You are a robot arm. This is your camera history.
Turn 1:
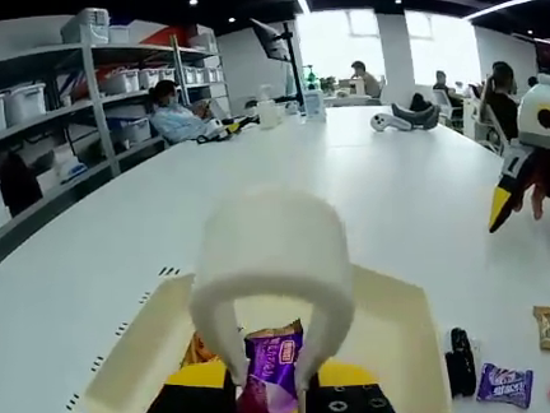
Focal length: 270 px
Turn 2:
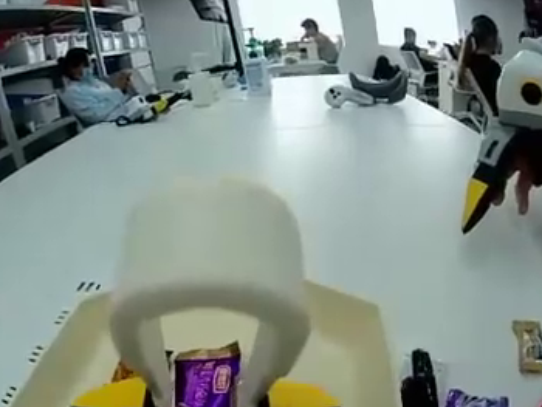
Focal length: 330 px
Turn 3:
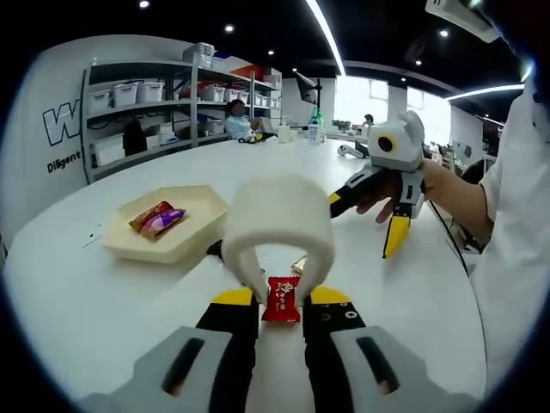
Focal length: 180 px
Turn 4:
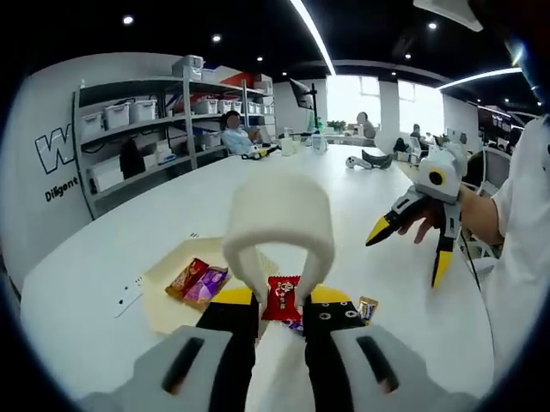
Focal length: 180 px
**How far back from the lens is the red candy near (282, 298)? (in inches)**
That's 5.1in.

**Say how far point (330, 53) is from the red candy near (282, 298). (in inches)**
Estimated: 198.6in.

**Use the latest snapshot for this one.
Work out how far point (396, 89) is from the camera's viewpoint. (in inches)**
About 149.6in from the camera.

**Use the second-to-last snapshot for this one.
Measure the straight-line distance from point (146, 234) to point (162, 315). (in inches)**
approx 5.3in

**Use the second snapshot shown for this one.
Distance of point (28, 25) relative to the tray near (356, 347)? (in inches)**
Roughly 138.9in in a straight line.

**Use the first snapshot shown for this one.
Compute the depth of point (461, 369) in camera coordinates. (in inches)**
Somewhere near 4.2in.

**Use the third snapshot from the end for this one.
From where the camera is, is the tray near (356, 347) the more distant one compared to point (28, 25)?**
Nope

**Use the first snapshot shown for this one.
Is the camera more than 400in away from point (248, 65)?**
Nope

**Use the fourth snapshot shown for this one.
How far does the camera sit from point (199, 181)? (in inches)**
31.0in from the camera.

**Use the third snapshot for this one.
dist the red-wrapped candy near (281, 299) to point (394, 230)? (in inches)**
They're about 5.2in apart.

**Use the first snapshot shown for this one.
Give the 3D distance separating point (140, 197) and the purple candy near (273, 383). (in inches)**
It's about 20.9in.

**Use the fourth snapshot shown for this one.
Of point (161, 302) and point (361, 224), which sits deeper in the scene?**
Point (361, 224) sits farther back.

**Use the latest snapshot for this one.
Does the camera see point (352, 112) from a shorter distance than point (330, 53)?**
Nope

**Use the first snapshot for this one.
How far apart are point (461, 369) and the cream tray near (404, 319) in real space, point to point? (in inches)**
About 2.1in, straight-line.

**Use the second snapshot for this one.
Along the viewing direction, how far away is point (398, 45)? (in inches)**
Estimated at 196.8in.

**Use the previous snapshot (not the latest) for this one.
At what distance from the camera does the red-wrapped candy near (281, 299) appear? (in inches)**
The red-wrapped candy near (281, 299) sits about 5.0in away.

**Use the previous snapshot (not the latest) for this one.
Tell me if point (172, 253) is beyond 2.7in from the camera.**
Yep

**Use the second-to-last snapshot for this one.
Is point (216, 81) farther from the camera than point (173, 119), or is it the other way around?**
Point (216, 81) is further.

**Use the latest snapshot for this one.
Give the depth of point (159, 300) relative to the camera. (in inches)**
7.7in or so.

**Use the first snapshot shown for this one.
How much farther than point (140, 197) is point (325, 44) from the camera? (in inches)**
Something like 164.4in.

